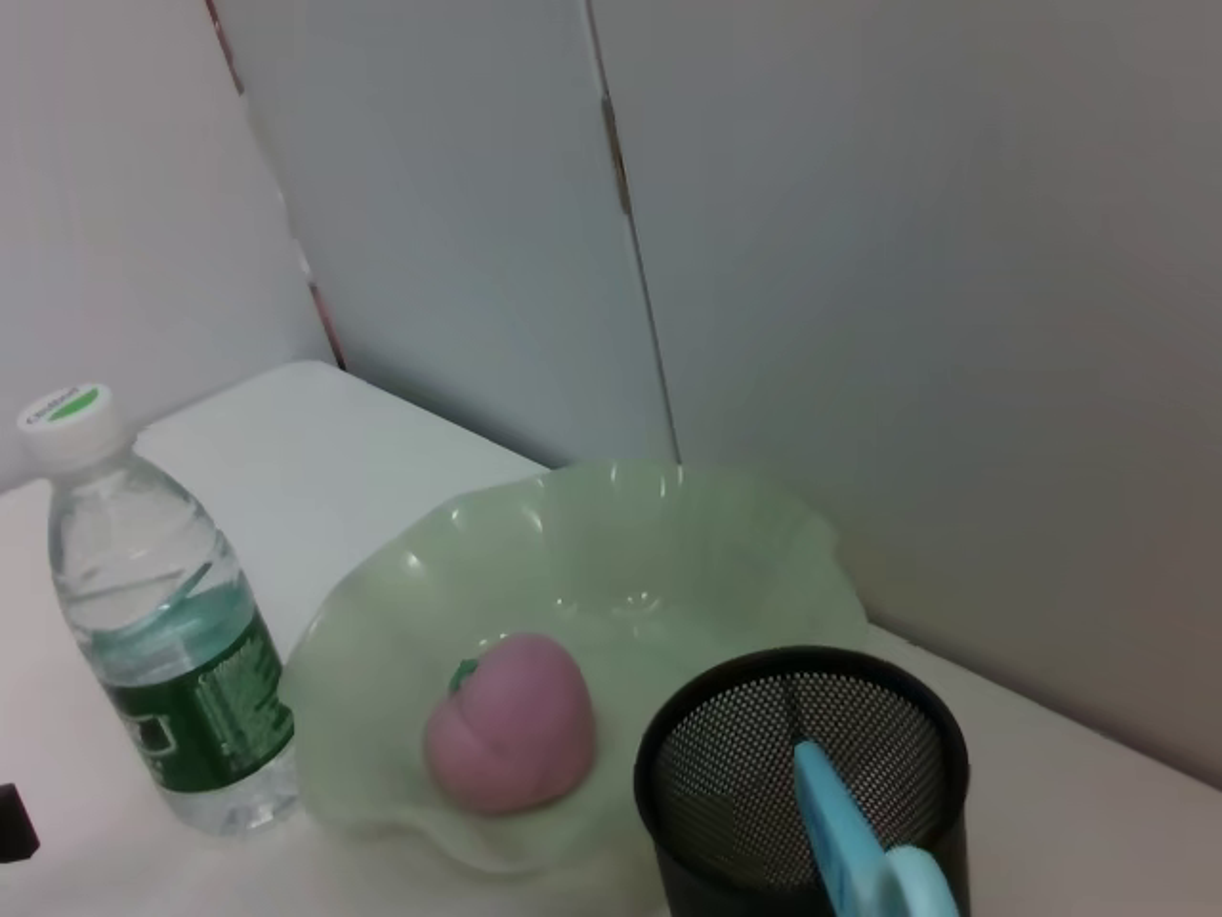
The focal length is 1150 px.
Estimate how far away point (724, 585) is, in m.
0.487
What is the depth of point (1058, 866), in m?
0.371
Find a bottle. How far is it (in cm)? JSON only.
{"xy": [159, 606], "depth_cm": 39.5}
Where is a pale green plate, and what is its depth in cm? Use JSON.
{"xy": [663, 572], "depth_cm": 50.7}
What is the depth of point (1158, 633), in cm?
37.4
